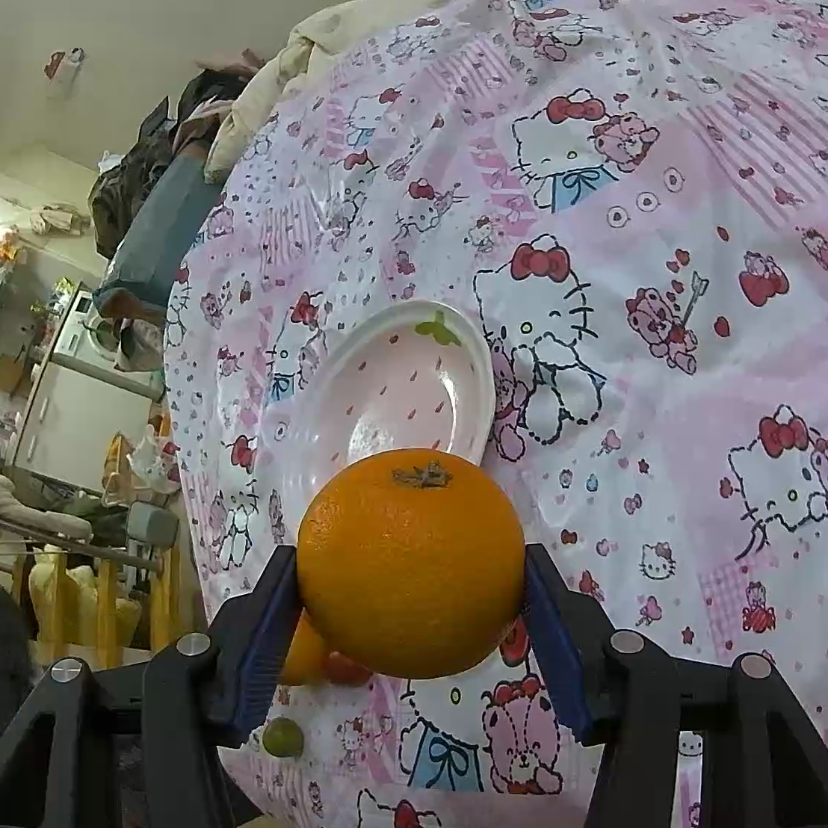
Judging by the image, how wide do you think the big orange located at column 409, row 555 is? In centimeters, please.
Around 5.4 cm
Depth reading at the big orange located at column 409, row 555? In centimeters, please.
Around 9.7 cm
Give an estimate of the distance between the plate located at column 409, row 377 and the big orange located at column 409, row 555. In centimeters, please.
Around 25.6 cm
